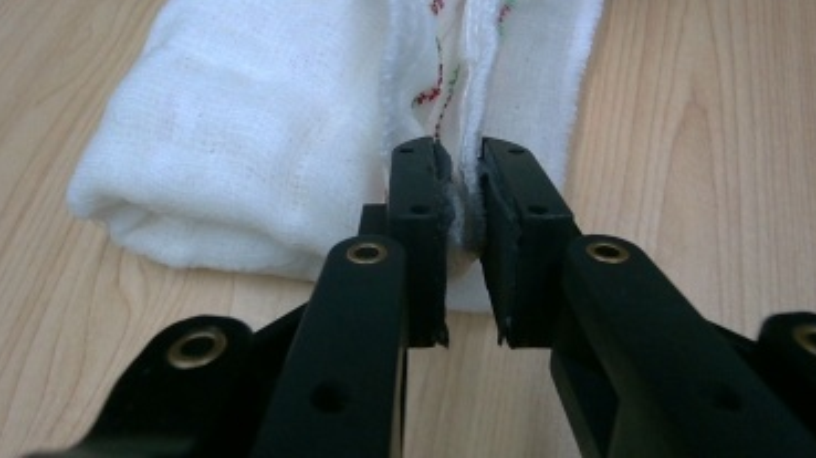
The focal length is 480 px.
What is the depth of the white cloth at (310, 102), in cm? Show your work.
Actual size ≈ 13.6 cm
Edges: (109, 102), (576, 102)
Size in the image = 576 − 109 = 467 px
Depth = focal length × actual size / size in the image = 480 × 13.6 / 467 = 14.0 cm
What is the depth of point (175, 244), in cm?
13.9
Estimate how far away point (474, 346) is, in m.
0.124
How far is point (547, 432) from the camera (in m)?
0.114
